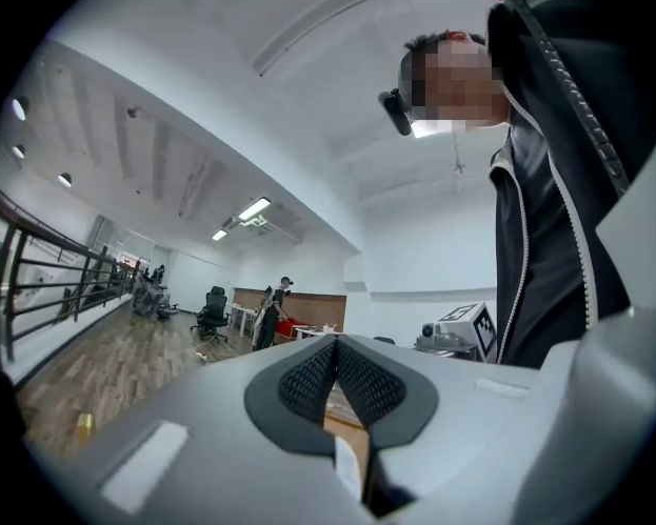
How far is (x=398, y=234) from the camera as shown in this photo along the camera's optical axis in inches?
99.27

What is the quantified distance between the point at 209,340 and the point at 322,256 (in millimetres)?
3108

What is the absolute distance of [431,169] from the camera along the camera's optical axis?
6.648 ft

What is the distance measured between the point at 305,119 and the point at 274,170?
1144mm

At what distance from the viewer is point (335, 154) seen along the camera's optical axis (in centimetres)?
212.4

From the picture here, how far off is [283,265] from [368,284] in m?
2.537

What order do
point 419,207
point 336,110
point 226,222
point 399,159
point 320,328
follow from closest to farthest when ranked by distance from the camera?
point 336,110, point 399,159, point 419,207, point 320,328, point 226,222

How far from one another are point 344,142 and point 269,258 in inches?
151.01

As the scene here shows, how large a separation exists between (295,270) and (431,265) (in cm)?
296.0

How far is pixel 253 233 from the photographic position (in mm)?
4718

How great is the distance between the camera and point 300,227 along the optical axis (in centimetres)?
412.8

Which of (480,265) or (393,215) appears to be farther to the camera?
(393,215)

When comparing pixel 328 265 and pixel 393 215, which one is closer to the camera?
pixel 393 215

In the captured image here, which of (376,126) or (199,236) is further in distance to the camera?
(199,236)

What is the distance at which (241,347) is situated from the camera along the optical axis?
9.621 ft

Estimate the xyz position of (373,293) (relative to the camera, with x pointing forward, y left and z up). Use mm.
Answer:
(2515, -741, -505)

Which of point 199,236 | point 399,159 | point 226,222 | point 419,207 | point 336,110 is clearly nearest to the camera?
point 336,110

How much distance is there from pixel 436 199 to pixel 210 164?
4412 mm

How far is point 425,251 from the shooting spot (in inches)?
85.70

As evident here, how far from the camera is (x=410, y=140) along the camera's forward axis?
1698 millimetres

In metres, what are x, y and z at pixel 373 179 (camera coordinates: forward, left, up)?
(2.503, -0.786, 1.457)

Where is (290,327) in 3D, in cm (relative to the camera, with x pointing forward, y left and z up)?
(267.8, 67.7, -116.4)

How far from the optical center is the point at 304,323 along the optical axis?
3299mm
